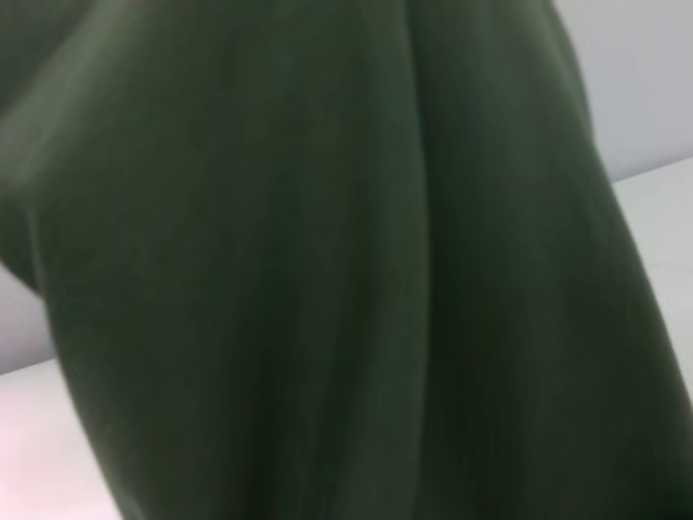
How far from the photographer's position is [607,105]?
90.3cm

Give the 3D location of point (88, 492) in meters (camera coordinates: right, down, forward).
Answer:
(-0.155, 0.135, 0.389)

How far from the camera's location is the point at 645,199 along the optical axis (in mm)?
800

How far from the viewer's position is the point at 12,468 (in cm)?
43.6

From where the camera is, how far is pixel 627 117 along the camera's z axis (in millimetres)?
920

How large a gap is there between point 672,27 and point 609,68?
122mm

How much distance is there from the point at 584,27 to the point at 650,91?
0.146 m

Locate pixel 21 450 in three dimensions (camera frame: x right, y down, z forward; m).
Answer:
(-0.231, 0.131, 0.462)

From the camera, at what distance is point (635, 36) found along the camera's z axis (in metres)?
0.898

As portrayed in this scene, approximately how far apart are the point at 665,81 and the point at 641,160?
0.373ft

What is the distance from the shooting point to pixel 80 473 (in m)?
0.412

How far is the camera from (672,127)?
954 mm

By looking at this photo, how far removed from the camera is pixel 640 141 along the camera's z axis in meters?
0.936

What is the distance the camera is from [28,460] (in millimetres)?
443

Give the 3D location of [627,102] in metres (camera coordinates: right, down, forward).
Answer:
(0.378, -0.222, 0.915)
